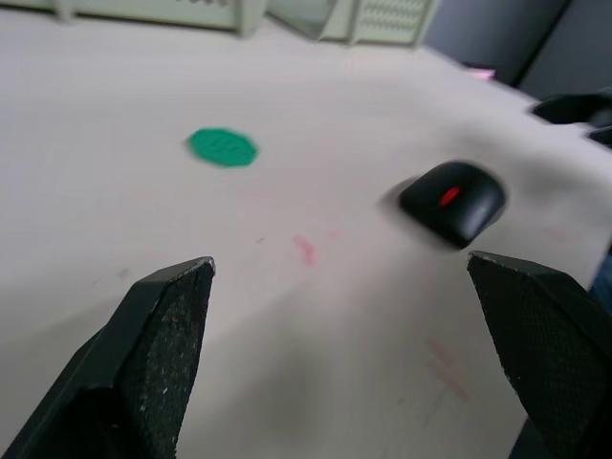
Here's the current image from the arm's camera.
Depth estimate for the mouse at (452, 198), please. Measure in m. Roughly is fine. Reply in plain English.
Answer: The depth is 0.25 m.
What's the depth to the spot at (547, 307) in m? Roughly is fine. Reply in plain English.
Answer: 0.07 m or so.
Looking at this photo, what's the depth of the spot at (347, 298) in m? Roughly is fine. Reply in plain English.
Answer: Around 0.18 m.
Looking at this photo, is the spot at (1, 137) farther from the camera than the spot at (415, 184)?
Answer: No.
